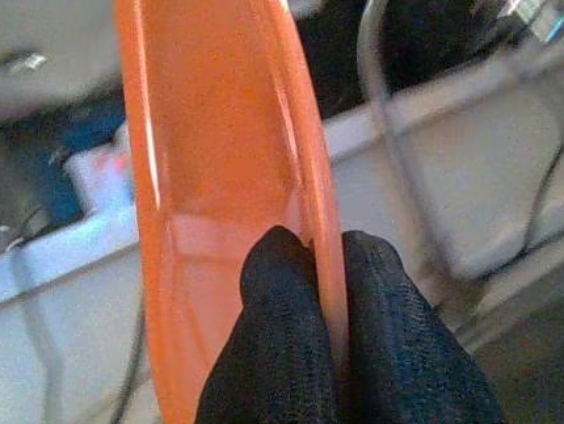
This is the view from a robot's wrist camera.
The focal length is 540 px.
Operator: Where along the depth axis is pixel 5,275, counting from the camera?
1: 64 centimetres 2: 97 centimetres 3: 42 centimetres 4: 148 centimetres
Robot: 3
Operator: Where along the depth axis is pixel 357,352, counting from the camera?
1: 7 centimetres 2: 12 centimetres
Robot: 1
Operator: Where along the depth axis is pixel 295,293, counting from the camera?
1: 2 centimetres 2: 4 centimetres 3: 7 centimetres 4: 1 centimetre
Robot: 3
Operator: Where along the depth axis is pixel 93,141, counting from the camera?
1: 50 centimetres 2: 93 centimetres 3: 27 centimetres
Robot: 1
